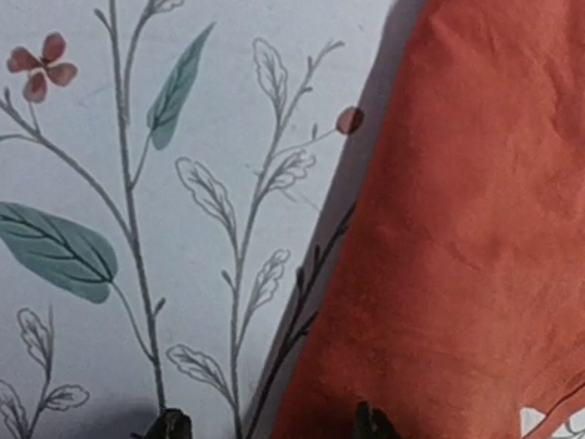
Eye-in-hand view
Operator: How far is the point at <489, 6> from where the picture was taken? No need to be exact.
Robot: 0.11 meters
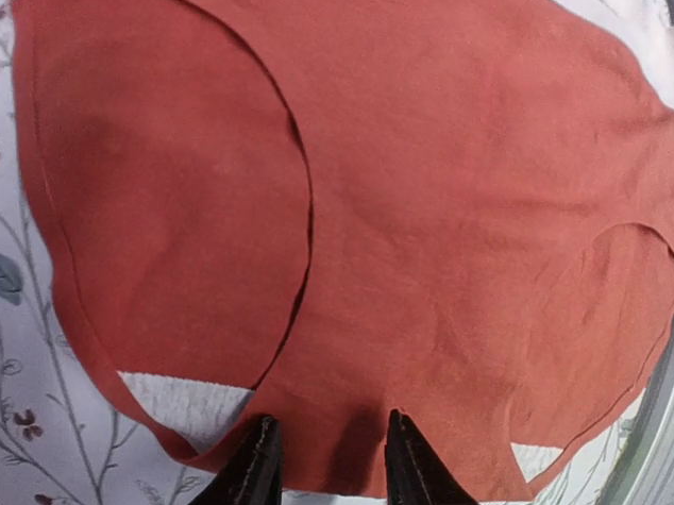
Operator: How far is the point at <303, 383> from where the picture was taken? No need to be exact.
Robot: 0.10 meters
